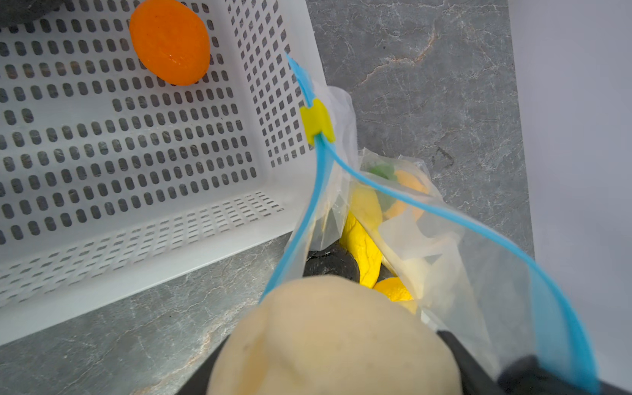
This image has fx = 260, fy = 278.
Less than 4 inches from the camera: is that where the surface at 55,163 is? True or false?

false

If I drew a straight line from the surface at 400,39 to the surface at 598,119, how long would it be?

roughly 15.1 inches

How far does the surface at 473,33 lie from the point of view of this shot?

roughly 17.2 inches

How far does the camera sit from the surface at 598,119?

roughly 16.4 inches

